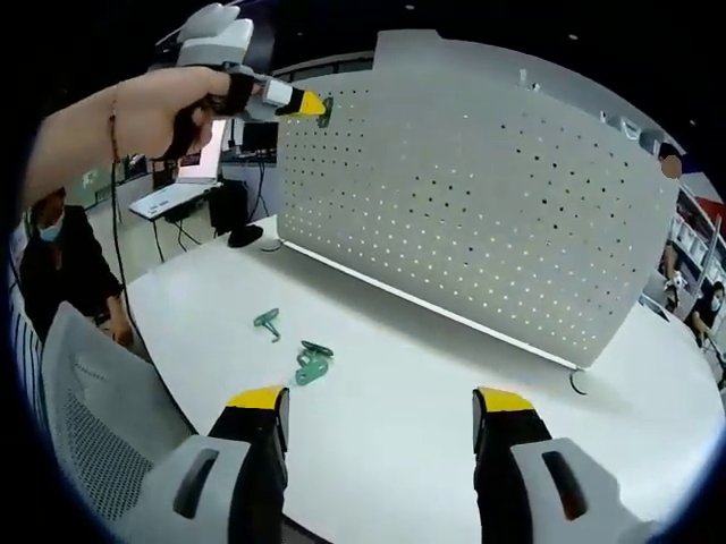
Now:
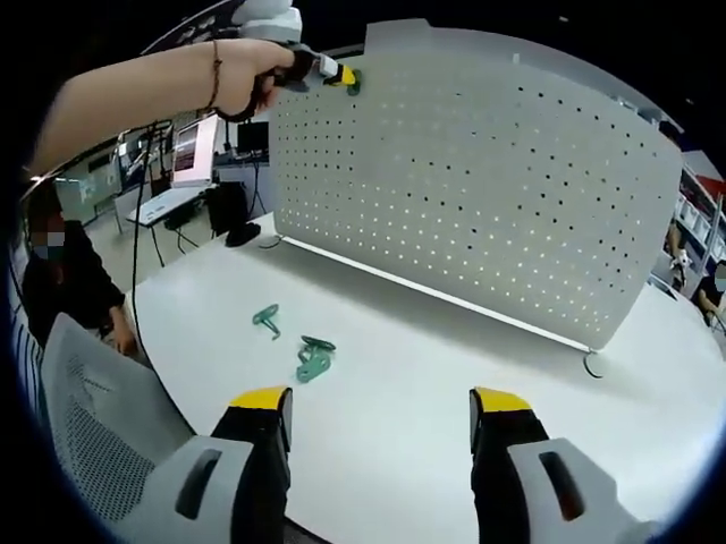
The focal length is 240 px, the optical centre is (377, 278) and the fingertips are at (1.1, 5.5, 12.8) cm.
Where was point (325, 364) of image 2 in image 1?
[323, 369]
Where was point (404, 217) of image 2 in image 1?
[404, 231]
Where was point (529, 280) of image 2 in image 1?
[520, 298]
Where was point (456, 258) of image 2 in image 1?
[452, 274]
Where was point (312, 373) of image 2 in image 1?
[310, 377]
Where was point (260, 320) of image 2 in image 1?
[261, 322]
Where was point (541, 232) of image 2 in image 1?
[534, 254]
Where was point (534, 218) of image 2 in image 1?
[529, 240]
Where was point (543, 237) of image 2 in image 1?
[536, 258]
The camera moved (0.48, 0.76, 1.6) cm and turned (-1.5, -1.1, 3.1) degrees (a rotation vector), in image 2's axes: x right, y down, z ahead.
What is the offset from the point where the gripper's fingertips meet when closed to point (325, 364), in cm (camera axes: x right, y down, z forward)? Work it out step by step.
Match in image 1: (323, 369)
Lens distortion: small
Without the rotation = (323, 369) rotated by (1.5, 1.1, -3.1) degrees = (333, 364)
Shift in x = 333 − 325 = 8 px, too small to triangulate
Depth by eye ≈ 25.6 cm
Right of the camera ≈ -5.9 cm
Down from the camera ≈ 9.8 cm
From the fingertips = (right, down, depth) − fingertips = (-5.9, 9.8, 25.6) − (1.1, 5.5, 12.8) = (-7.0, 4.3, 12.8) cm
Between the fingers? no
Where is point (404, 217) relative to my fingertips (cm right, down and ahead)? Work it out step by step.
Match in image 1: (404, 231)
Lens distortion: small
Without the rotation = (404, 231) rotated by (1.5, 1.1, -3.1) degrees = (406, 223)
Shift in y = 223 − 217 = 6 px, too small to triangulate
Depth by eye ≈ 35.0 cm
Right of the camera ≈ 4.1 cm
Down from the camera ≈ -9.2 cm
From the fingertips = (right, down, depth) − fingertips = (4.1, -9.2, 35.0) − (1.1, 5.5, 12.8) = (3.0, -14.7, 22.2) cm
Between the fingers? no
